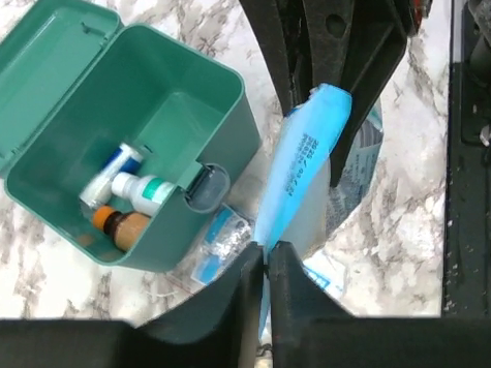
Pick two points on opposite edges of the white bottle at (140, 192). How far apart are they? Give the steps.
Physical span ~ 3.8 cm
Edges: (134, 207), (147, 176)
Span in pixels = sqrt((147 - 134)**2 + (207 - 176)**2) = 34 px
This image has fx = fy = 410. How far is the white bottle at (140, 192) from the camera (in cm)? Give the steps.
Depth = focal length * physical span / span in pixels = 410 * 3.8 / 34 = 45.8 cm
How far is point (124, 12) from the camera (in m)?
0.577
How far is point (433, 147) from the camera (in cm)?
47.6
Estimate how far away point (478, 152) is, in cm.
46.8
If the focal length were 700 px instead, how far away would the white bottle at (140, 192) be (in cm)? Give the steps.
Depth = focal length * physical span / span in pixels = 700 * 3.8 / 34 = 78.2 cm
